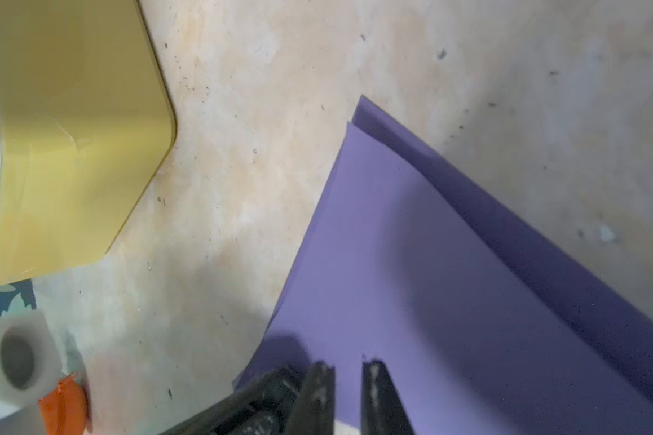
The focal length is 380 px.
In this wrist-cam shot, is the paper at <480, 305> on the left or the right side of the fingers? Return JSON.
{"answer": "right"}
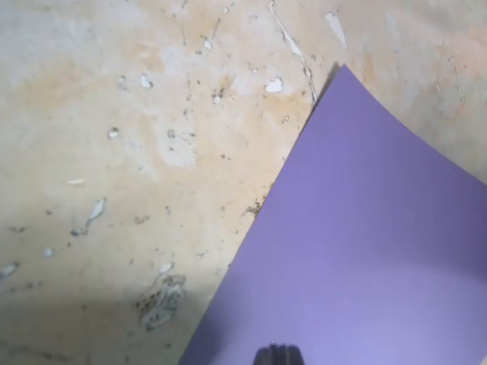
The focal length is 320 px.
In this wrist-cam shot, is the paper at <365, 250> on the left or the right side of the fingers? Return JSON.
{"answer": "right"}
